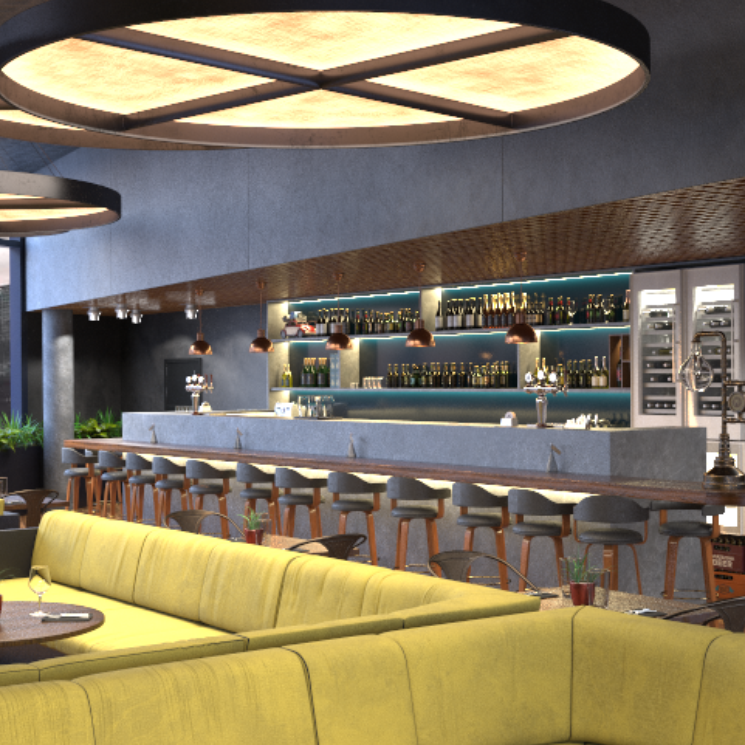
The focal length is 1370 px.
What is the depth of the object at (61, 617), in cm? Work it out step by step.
Endpoints: (32, 614), (89, 613)
Physical size ≈ 24.5 cm
Size in pixels = √((89 - 32)² + (614 - 613)²) = 57 px
Distance from the camera = focal length · physical size / size in pixels = 1370 · 24.5 / 57 = 588.9 cm
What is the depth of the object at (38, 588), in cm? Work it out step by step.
Endpoints: (39, 565), (39, 611)
Physical size ≈ 20.0 cm
Size in pixels = 611 - 565 = 46 px
Distance from the camera = focal length · physical size / size in pixels = 1370 · 20.0 / 46 = 595.7 cm
